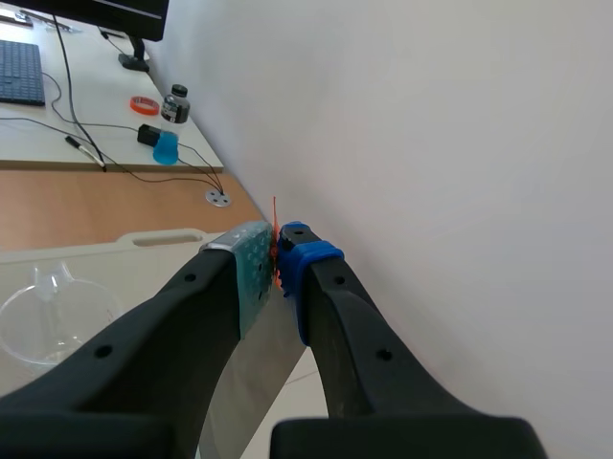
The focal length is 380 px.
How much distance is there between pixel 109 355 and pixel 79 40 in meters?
1.793

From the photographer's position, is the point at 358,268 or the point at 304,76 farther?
the point at 304,76

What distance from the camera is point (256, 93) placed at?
105.5 centimetres

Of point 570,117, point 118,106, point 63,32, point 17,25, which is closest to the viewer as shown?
point 570,117

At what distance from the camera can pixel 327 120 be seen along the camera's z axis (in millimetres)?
860

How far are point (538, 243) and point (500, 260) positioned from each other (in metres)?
0.064

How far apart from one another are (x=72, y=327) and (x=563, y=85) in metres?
0.677

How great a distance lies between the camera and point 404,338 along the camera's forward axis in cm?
75.0

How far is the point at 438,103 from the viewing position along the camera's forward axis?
65.3 cm

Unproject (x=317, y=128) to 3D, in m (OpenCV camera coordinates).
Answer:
(0.012, -0.233, 0.884)

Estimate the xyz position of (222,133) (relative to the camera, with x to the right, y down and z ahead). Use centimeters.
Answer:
(-29.1, -30.5, 121.5)

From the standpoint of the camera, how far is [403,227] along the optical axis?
28.76 inches

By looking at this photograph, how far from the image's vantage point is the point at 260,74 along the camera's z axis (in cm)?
103.4

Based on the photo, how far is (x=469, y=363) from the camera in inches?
25.58

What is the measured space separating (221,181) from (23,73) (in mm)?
670

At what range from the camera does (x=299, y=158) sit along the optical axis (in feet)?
3.097

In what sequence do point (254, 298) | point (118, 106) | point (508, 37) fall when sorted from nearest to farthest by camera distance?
1. point (254, 298)
2. point (508, 37)
3. point (118, 106)

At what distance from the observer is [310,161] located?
91.3 centimetres

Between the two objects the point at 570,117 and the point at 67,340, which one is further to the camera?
the point at 570,117

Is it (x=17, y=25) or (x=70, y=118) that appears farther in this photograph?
(x=17, y=25)

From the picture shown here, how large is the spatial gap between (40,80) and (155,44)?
23.35 inches

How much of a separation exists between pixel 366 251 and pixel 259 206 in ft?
1.362

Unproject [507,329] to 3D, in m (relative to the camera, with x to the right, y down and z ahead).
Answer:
(0.313, 0.165, 0.598)
